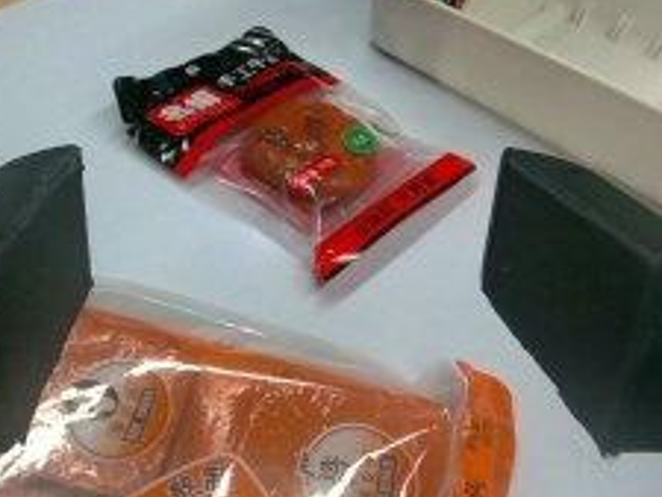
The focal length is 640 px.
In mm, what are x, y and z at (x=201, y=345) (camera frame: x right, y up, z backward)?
(-48, -35, -232)

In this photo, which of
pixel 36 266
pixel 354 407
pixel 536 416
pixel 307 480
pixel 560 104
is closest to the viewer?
pixel 36 266

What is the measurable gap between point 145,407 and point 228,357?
0.035 meters

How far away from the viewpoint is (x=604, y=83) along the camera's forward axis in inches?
11.72

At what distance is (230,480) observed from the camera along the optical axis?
0.641ft

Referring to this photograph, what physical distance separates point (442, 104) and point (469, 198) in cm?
7.0

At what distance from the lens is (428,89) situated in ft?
1.203

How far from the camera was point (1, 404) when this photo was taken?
74 mm

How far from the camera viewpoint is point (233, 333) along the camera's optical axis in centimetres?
24.9

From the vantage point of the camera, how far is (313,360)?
244mm

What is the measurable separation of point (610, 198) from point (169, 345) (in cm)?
17.0

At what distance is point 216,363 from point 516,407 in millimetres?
113

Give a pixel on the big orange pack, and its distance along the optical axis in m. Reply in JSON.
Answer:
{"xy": [260, 454], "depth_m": 0.202}

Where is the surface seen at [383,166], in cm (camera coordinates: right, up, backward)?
(2.3, 3.8, -30.1)

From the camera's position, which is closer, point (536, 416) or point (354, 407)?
point (354, 407)

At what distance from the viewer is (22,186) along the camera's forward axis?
8.6cm

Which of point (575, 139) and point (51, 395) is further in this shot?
point (575, 139)

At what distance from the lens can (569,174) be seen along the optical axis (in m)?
0.099
